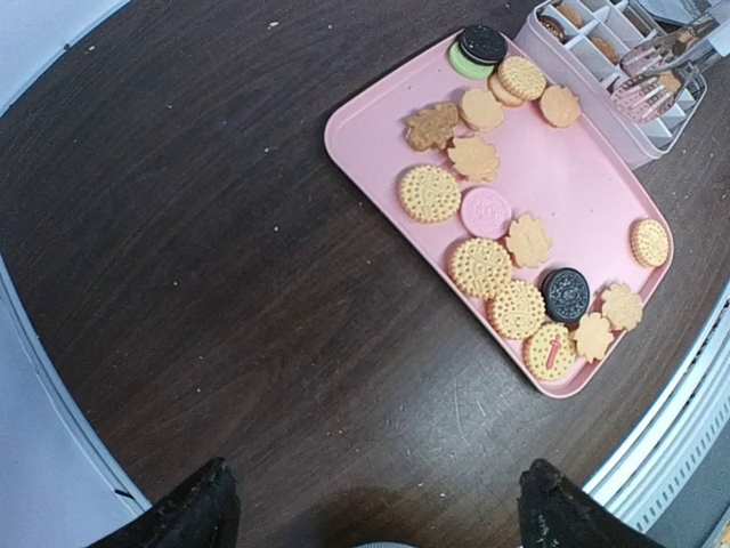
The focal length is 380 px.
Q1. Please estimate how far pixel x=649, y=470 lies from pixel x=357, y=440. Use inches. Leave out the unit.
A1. 12.1

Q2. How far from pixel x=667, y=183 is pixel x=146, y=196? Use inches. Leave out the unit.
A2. 20.4

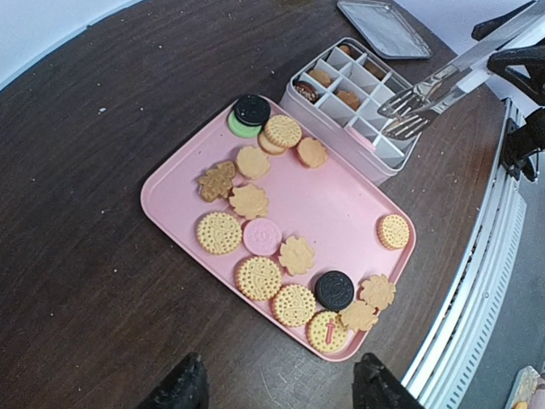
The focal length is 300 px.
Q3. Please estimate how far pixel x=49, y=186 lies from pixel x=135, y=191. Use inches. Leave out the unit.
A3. 4.5

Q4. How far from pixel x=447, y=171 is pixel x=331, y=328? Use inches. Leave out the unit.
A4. 13.3

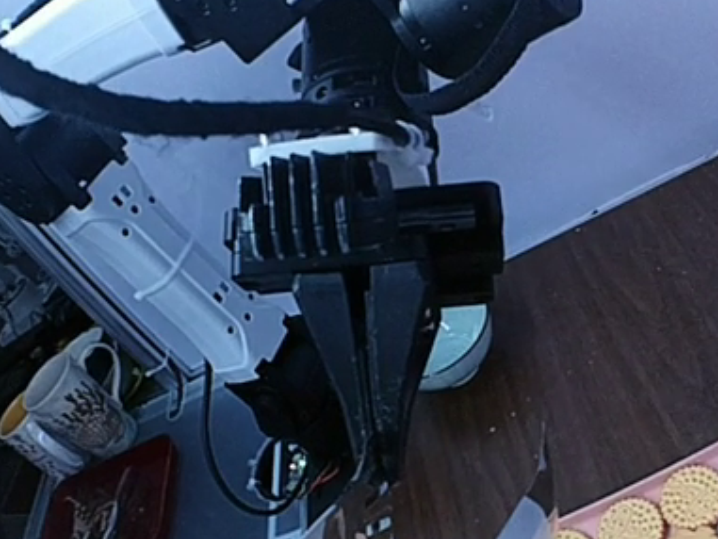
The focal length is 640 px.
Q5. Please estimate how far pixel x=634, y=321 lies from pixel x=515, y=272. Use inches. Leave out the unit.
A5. 6.2

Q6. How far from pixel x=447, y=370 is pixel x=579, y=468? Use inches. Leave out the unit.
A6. 5.4

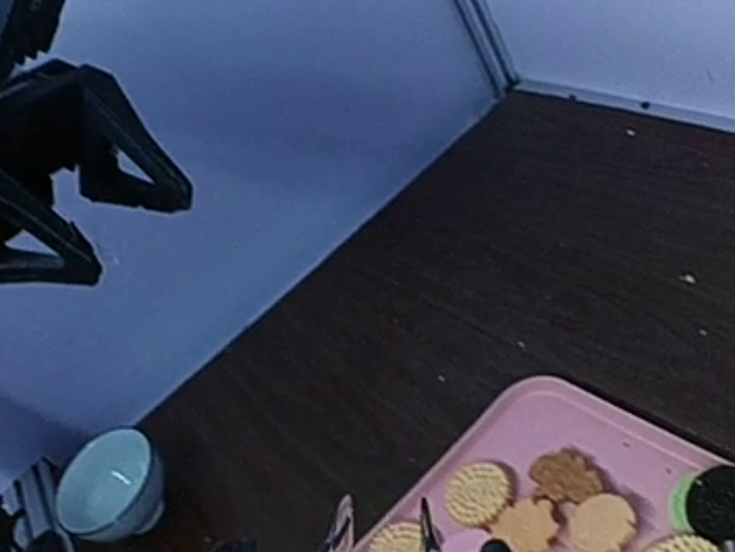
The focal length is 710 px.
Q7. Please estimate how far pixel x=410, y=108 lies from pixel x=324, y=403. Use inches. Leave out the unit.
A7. 15.3

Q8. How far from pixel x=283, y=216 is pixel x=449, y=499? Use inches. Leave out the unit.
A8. 16.1

